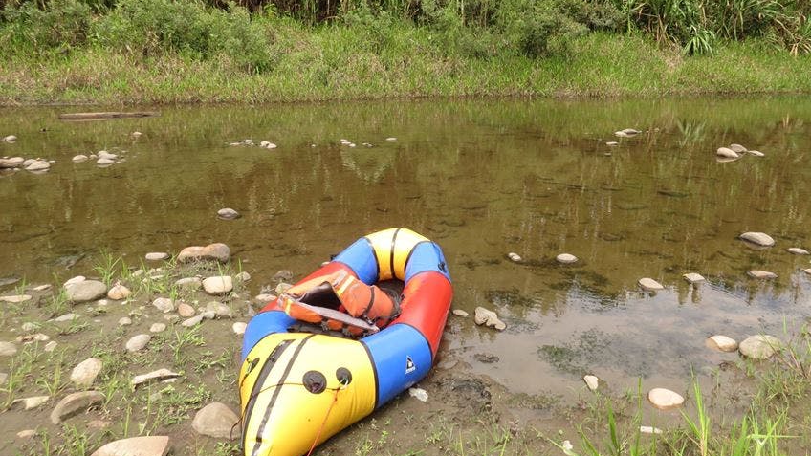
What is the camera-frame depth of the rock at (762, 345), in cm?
277.5
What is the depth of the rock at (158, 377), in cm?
248.8
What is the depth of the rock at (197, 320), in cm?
297.6
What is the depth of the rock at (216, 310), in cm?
308.0
